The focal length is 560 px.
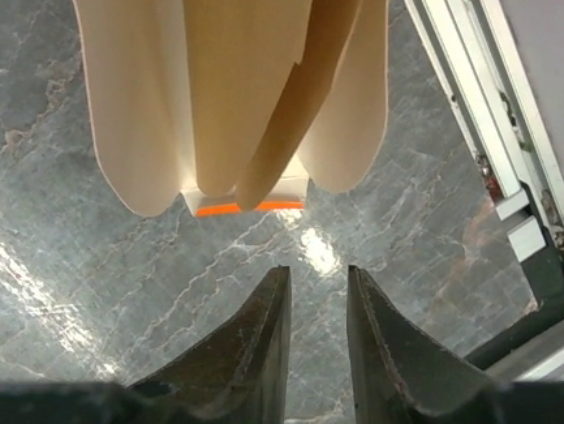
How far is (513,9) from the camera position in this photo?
0.849ft

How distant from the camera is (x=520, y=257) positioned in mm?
291

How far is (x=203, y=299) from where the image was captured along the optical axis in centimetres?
24.4

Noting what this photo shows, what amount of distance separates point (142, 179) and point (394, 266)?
0.450 ft

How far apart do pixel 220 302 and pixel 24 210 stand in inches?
3.35

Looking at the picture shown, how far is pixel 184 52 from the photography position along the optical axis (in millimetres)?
202

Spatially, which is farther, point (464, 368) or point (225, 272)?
point (225, 272)

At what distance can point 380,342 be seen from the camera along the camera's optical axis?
9.3cm

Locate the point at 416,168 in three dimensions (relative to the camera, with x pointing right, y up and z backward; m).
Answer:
(0.059, 0.019, -0.243)

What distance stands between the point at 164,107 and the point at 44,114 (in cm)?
4.4

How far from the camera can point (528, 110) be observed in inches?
11.38

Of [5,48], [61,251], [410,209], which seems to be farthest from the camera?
[410,209]

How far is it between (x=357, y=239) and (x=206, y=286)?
2.71 inches

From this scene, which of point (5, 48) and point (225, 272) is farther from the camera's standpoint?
point (225, 272)

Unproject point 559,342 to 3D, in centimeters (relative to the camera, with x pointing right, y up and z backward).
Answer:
(15.6, -7.3, -30.3)

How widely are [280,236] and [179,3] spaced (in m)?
0.100

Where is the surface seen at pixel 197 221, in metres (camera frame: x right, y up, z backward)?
(-0.034, -0.004, -0.231)

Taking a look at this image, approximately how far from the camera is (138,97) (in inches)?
5.96

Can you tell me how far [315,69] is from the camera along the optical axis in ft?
0.378

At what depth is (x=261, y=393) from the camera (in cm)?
7.6

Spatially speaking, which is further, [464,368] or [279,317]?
[279,317]

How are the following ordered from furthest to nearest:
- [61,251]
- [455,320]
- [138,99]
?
[455,320]
[61,251]
[138,99]

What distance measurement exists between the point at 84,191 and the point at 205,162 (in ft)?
0.166
